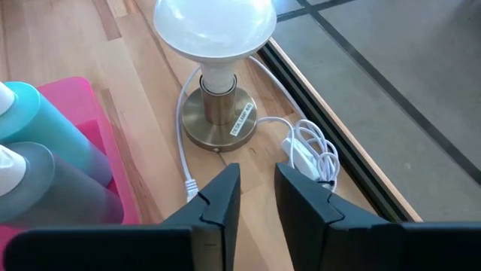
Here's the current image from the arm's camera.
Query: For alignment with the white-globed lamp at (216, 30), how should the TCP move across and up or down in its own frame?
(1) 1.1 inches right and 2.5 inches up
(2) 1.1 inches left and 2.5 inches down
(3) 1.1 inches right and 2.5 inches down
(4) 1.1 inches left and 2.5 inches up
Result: 4
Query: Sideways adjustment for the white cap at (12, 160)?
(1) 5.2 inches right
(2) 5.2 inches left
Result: 2
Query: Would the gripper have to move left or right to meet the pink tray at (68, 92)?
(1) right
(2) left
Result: 2
